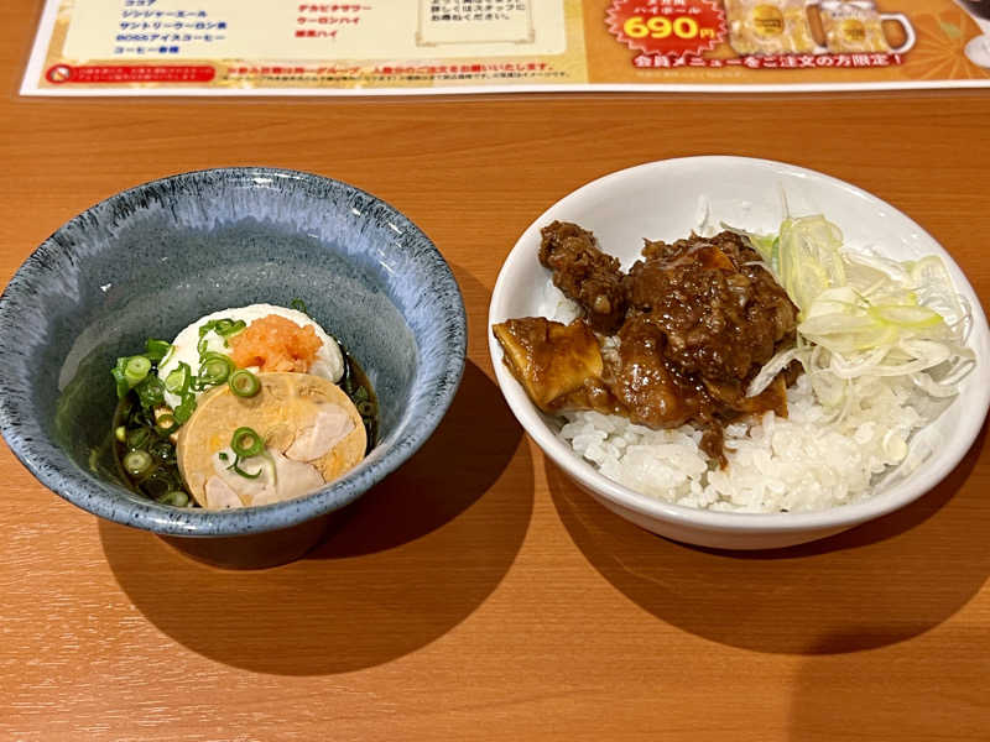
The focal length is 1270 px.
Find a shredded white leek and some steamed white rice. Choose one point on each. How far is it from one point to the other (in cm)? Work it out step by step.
Shredded white leek: at (863, 317), depth ~ 33.6 cm
Steamed white rice: at (756, 448), depth ~ 33.3 cm
Gap across the image ~ 4.5 cm
Depth gap = 33.6 - 33.3 = 0.3 cm
Distance = sqrt(gap across the image**2 + depth gap**2) = sqrt(4.5**2 + 0.3**2) = 4.5 cm
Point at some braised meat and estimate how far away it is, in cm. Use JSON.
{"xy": [656, 333], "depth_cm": 33.6}
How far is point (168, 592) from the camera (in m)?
0.325
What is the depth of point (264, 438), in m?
0.315
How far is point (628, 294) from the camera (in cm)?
35.1
